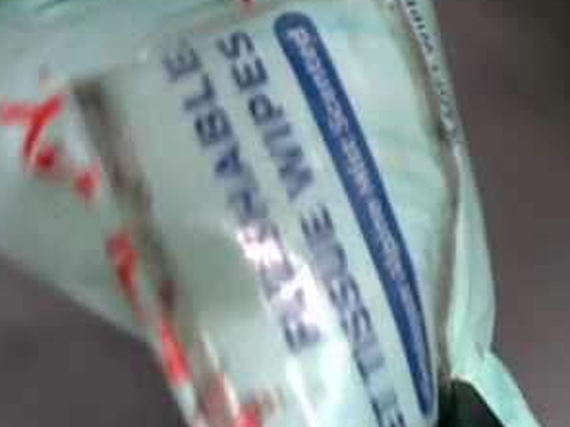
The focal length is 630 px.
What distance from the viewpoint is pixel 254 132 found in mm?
71

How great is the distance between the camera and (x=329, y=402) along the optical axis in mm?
70

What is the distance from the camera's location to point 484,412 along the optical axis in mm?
82

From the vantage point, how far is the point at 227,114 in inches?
2.80

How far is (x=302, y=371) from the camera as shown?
0.070 m

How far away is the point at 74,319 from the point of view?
0.112 meters

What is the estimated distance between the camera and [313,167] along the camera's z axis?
0.071 m

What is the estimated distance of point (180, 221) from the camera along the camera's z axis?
71 mm
